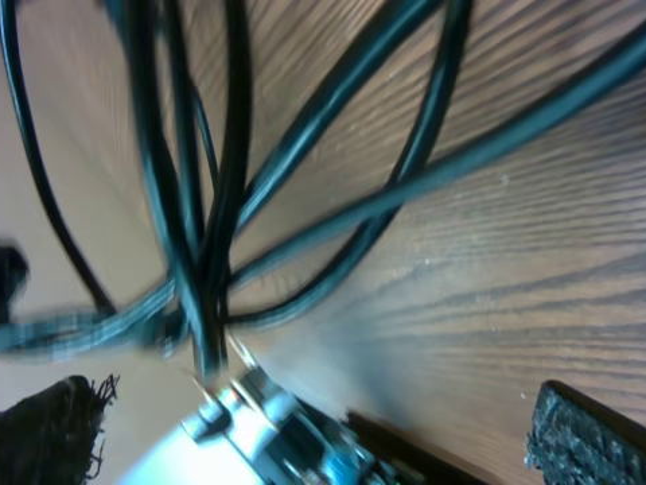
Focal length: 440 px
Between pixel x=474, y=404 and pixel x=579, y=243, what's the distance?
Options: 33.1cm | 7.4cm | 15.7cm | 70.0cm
15.7cm
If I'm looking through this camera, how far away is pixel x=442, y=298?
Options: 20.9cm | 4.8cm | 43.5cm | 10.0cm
20.9cm
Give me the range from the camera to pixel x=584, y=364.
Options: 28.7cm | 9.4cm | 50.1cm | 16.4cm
16.4cm
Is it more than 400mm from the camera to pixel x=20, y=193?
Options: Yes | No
Yes
